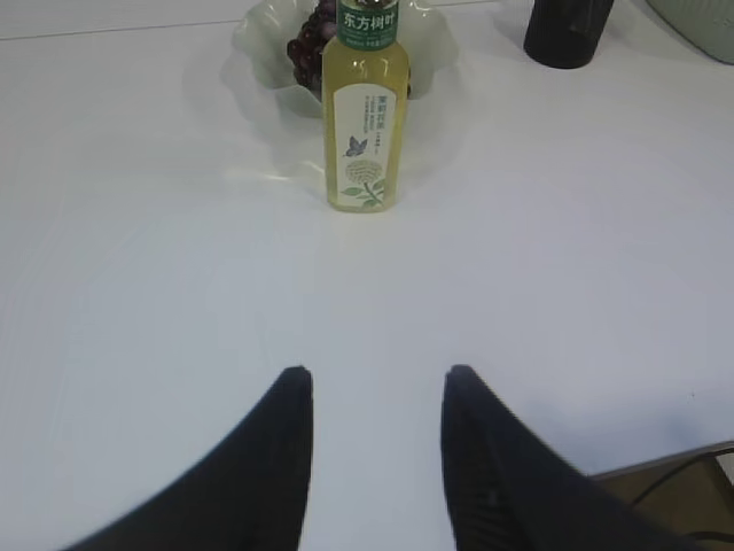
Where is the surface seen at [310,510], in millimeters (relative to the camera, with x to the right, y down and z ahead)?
(-34, 149, 335)

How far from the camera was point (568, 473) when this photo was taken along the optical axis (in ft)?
0.260

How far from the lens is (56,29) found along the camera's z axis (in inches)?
25.57

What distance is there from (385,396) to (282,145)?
0.885ft

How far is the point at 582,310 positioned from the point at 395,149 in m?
0.188

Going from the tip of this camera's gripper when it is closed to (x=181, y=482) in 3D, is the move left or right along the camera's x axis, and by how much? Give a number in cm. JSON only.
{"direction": "left", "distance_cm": 2.7}

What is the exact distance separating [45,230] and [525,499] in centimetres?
48.3

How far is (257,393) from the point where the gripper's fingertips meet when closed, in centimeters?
27.6

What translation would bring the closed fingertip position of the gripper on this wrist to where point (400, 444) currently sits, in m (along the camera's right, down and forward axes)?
(0.019, 0.088, 0.240)

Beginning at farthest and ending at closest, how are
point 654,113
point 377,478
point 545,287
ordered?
point 654,113 > point 545,287 > point 377,478

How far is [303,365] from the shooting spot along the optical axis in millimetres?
393

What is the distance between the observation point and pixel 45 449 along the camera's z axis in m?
0.352

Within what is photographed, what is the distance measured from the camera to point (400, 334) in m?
0.410

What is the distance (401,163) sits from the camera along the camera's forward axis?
0.526m

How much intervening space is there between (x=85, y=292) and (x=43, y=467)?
130 millimetres

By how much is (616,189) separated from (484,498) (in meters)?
0.485

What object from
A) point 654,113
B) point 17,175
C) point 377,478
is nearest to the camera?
point 377,478

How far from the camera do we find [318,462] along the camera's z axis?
13.86 inches

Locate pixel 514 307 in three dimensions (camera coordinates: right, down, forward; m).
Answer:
(0.111, 0.038, 0.428)

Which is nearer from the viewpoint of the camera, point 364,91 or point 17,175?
point 364,91

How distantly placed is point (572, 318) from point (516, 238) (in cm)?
8.4

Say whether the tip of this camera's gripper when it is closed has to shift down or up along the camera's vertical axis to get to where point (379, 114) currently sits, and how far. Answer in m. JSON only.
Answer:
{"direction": "up", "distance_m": 0.134}

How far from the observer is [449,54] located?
558 mm

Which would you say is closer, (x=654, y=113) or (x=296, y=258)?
(x=296, y=258)

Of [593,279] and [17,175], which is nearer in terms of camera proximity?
[593,279]

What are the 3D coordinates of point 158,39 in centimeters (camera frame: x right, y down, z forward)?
(-23.5, -24.5, 64.2)

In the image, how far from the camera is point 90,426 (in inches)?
14.25
